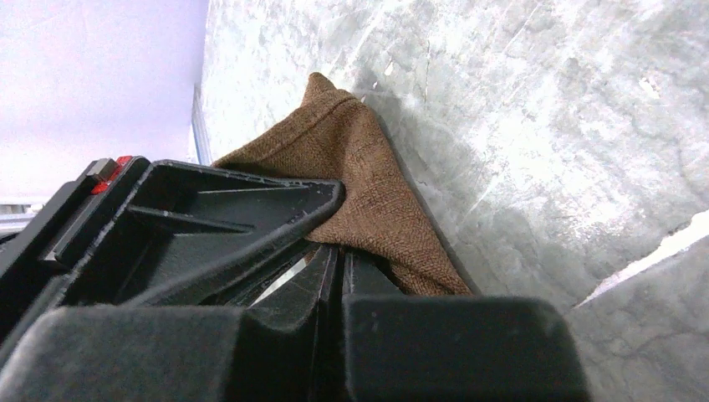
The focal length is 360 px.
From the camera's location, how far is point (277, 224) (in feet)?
0.430

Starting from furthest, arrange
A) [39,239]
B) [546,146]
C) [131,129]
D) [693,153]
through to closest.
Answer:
[131,129], [39,239], [546,146], [693,153]

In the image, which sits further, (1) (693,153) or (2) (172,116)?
(2) (172,116)

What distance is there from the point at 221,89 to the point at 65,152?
0.360 m

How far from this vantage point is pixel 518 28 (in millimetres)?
92

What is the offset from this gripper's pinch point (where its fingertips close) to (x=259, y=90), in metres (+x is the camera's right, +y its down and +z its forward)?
(-0.075, -0.106, 0.140)

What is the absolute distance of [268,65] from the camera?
26.6 centimetres

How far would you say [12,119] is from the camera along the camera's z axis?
509 millimetres

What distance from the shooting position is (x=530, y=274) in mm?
93

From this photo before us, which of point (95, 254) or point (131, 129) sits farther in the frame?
point (131, 129)

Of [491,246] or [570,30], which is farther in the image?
[491,246]

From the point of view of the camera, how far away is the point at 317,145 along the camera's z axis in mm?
143

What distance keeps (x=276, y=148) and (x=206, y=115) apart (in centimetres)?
43.7

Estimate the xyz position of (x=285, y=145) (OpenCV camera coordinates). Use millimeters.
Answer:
(-29, -21, 142)

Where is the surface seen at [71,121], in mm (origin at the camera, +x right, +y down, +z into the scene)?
(-439, -117, 544)

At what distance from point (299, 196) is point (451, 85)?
6.7 centimetres

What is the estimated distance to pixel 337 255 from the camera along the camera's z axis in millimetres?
118

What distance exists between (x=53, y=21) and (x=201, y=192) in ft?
1.551

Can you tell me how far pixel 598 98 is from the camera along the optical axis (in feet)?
0.251

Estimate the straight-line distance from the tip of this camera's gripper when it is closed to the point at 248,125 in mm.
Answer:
214

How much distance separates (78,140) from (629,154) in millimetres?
717

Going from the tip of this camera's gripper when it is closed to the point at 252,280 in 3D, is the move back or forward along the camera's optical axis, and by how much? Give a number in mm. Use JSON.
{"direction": "back", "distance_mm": 20}

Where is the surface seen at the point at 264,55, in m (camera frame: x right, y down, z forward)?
(-0.073, -0.108, 0.273)

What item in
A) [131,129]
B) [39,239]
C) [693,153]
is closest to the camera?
[693,153]

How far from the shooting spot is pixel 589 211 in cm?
8.0

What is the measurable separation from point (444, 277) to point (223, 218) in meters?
0.086

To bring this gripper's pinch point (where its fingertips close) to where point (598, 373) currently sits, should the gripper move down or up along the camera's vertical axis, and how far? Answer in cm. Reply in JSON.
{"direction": "down", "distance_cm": 2.0}
